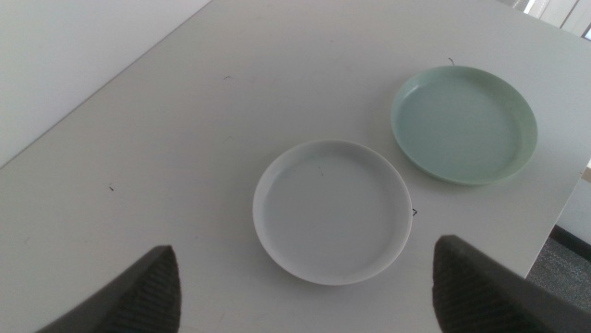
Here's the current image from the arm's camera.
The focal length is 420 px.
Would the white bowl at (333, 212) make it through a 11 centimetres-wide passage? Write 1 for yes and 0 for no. 0
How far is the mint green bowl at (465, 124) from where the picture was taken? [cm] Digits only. 57.1
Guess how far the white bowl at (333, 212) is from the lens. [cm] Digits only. 51.5
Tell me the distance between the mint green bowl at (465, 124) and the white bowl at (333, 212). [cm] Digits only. 22.4
